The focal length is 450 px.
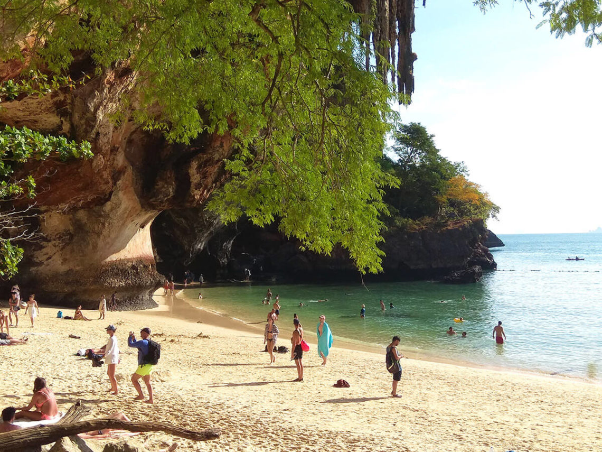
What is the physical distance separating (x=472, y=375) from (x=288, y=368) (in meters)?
5.73

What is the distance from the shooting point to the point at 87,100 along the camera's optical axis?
15141mm

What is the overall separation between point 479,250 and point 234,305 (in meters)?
41.4

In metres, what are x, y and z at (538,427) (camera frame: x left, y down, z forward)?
(-4.61, 3.91, 8.71)

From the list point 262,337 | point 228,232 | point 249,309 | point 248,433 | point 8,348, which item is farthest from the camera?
point 228,232

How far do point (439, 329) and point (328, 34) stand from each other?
22.5 meters

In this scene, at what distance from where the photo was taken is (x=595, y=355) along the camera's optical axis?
18.8 m

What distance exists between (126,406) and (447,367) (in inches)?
448

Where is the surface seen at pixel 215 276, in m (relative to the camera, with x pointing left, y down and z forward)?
(9.76, 5.71, 51.03)

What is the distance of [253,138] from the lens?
688 centimetres

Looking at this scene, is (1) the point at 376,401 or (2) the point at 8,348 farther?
(2) the point at 8,348

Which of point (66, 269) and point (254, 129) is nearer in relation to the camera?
point (254, 129)

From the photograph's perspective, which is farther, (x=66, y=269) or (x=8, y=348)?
(x=66, y=269)

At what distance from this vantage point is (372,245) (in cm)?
614

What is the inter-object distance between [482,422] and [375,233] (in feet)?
16.8

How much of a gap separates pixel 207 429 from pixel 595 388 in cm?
1222

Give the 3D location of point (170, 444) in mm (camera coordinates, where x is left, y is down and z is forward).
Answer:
(1676, 2815, 5777)

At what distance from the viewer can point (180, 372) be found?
1111 centimetres

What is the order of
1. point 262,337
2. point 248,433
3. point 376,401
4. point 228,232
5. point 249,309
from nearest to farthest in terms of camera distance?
1. point 248,433
2. point 376,401
3. point 262,337
4. point 249,309
5. point 228,232

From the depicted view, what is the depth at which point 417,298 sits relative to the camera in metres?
38.1

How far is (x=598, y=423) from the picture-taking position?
31.0 feet

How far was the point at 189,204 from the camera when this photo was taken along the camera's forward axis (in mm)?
23375

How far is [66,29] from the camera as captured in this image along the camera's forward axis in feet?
19.7
